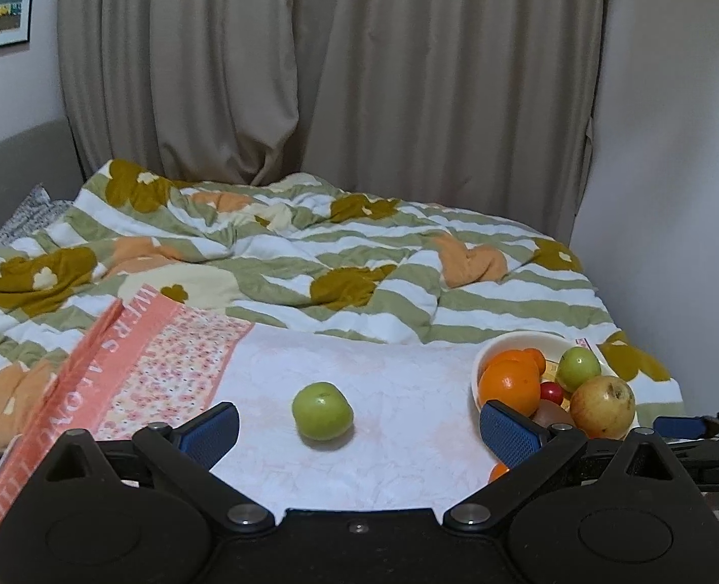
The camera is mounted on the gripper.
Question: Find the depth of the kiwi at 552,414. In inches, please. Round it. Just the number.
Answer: 12

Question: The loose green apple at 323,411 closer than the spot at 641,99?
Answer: yes

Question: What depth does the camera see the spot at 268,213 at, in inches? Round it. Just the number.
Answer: 44

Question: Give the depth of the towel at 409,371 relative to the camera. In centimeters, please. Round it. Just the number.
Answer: 40

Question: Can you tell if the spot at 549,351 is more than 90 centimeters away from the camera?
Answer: no

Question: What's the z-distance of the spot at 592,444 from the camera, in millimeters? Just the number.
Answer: 85

